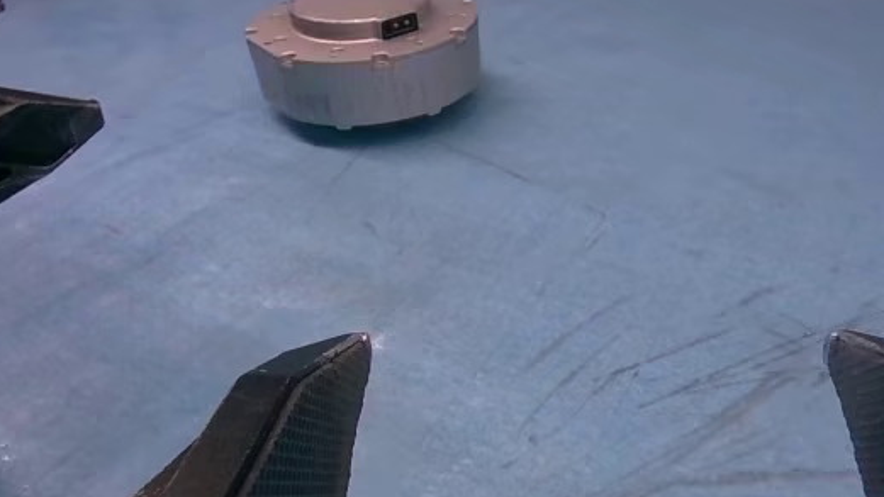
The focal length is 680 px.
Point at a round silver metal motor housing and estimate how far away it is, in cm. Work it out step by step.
Position in the image: (370, 51)
Edge pixels: (256, 72), (476, 31)
Apparent span = √((476 − 256)² + (72 − 31)²) = 224 px
Real span ≈ 9.2 cm
Depth = focal length × real span ÷ apparent span = 680 × 9.2 ÷ 224 = 27.9 cm
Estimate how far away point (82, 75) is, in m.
0.343
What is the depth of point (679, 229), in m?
0.226
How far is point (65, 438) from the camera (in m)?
0.164
